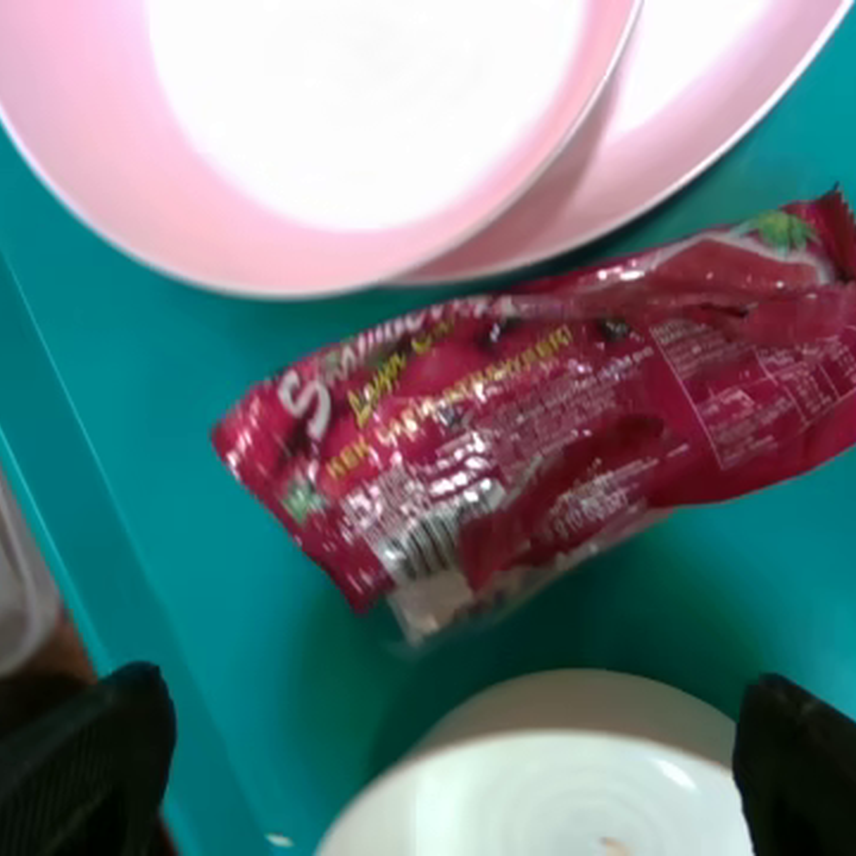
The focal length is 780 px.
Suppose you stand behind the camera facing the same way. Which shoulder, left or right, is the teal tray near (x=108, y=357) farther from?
right
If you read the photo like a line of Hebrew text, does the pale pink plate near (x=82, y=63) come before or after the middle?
after
